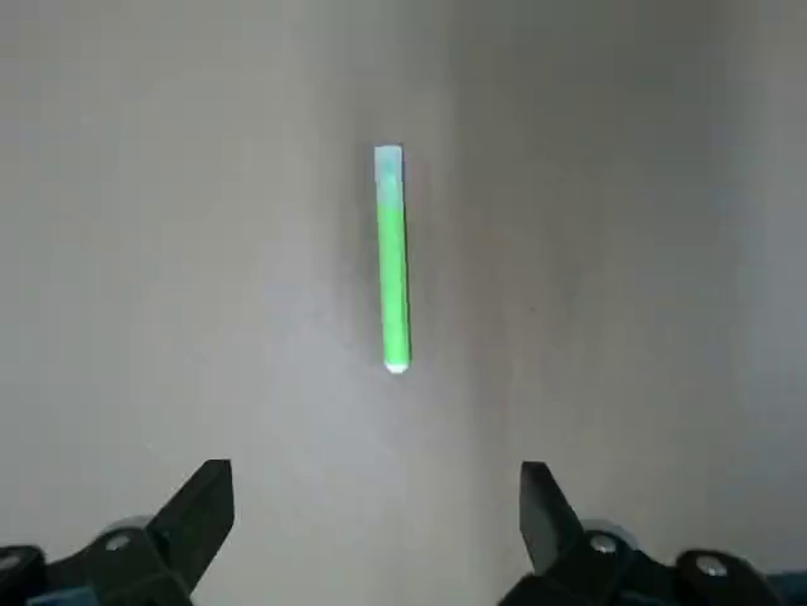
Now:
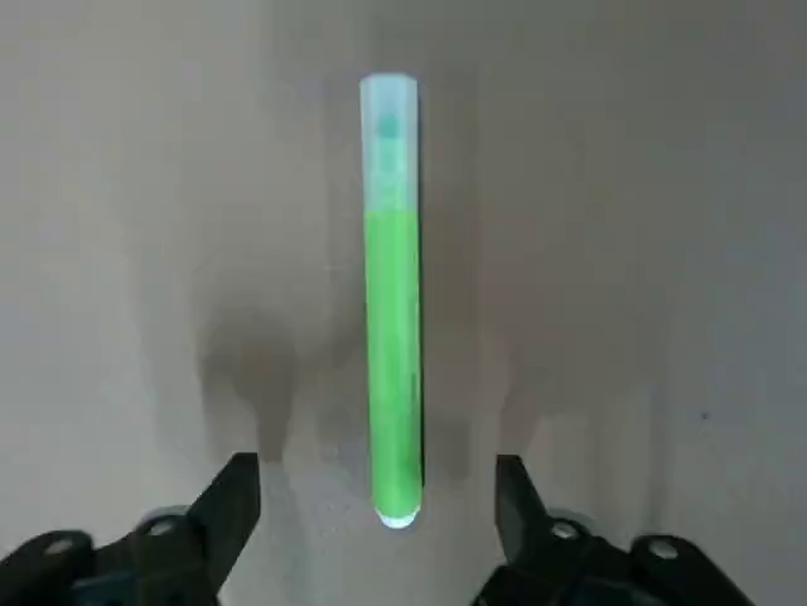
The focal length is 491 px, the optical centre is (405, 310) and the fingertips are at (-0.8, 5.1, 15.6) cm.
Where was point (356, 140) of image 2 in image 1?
[372, 183]
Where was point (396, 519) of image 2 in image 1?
[396, 366]
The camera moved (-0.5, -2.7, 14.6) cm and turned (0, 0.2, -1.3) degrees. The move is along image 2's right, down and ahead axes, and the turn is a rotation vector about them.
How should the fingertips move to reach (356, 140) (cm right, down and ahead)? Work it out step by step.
Same point in image 1: (372, 183)
Lens distortion: small
With the camera's turn undone = (372, 183) rotated by (0, -0.2, 1.3) degrees = (373, 182)
Parallax in y = 182 - 140 = 42 px
Pixels from centre = 182 - 310 = -128 px
Depth = (focal length * move down - pixels from centre * move ahead) / parallax = (491 * (-2.7) - (-128) * 14.6) / 42 = (-1325.7 - (-1868.8)) / 42 = 543.1 / 42 = 12.9 cm
Right of the camera = (x - centre x) * depth / focal length = (356 - 405) * 12.9 / 491 = -1.3 cm
Down from the camera = (y - centre y) * depth / focal length = (140 - 310) * 12.9 / 491 = -4.5 cm
Offset = (right, down, depth) - fingertips = (-1.3, -4.5, 12.9) - (-0.8, 5.1, 15.6) = (-0.5, -9.6, -2.7) cm
Would closing now pinch that exact spot? no
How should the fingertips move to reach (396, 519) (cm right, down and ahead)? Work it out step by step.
Same point in image 1: (396, 366)
Lens distortion: small
With the camera's turn undone = (396, 366) rotated by (0, -0.2, 1.3) degrees = (393, 366)
Parallax in y = 366 - 519 = -153 px
Pixels from centre = 366 - 310 = 56 px
Depth = (focal length * move down - pixels from centre * move ahead) / parallax = (491 * (-2.7) - 56 * 14.6) / (-153) = (-1325.7 - 817.6) / (-153) = -2143.3 / (-153) = 14.0 cm
Right of the camera = (x - centre x) * depth / focal length = (396 - 405) * 14.0 / 491 = -0.3 cm
Down from the camera = (y - centre y) * depth / focal length = (519 - 310) * 14.0 / 491 = 6.0 cm
Offset = (right, down, depth) - fingertips = (-0.3, 6.0, 14.0) - (-0.8, 5.1, 15.6) = (0.5, 0.9, -1.6) cm
Would closing now pinch that exact spot? yes
